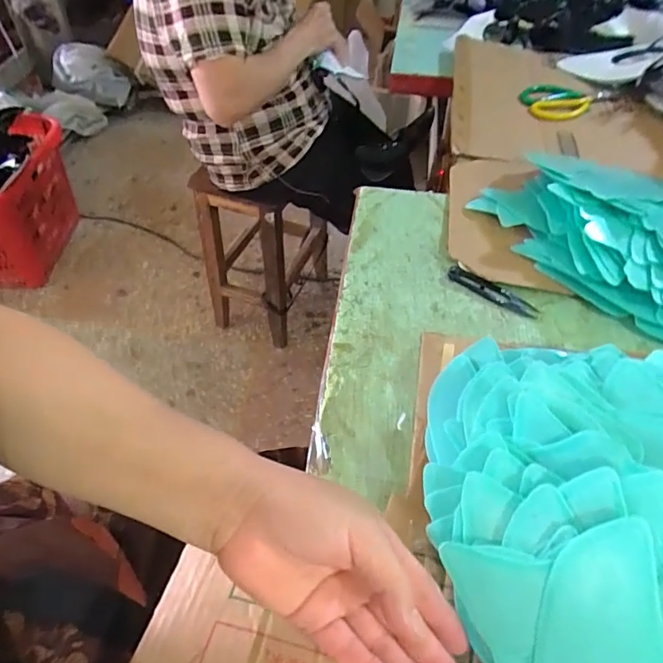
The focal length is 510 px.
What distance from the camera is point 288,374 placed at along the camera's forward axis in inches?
54.83

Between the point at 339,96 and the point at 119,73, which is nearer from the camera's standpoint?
the point at 339,96

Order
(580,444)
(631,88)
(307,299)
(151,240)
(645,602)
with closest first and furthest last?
(645,602) < (580,444) < (631,88) < (307,299) < (151,240)

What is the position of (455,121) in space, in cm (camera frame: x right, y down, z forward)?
(18.7, -31.8, 77.0)

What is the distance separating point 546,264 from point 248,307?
1075 mm

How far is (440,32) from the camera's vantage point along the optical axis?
3.518 ft

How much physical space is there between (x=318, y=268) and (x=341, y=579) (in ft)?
4.29

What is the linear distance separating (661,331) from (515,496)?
0.956 feet

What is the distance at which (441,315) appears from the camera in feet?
1.72

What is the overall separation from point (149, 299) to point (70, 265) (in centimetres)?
30.7

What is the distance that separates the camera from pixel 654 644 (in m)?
0.26

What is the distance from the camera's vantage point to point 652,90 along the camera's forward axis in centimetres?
81.9

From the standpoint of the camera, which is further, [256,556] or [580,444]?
[580,444]

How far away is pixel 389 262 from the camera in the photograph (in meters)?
0.57

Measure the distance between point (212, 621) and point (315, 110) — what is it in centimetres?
94.1

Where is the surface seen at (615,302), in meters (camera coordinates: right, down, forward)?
(0.284, -0.029, 0.508)

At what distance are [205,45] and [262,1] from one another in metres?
0.17

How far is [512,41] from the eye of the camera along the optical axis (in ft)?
3.28

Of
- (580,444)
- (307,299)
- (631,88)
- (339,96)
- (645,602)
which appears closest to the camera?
(645,602)

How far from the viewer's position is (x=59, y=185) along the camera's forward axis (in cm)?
153.9

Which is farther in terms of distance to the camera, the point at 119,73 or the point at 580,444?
the point at 119,73

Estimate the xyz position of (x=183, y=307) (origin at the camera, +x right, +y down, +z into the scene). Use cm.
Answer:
(-43.3, -6.9, 149.2)

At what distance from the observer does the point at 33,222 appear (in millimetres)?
1492
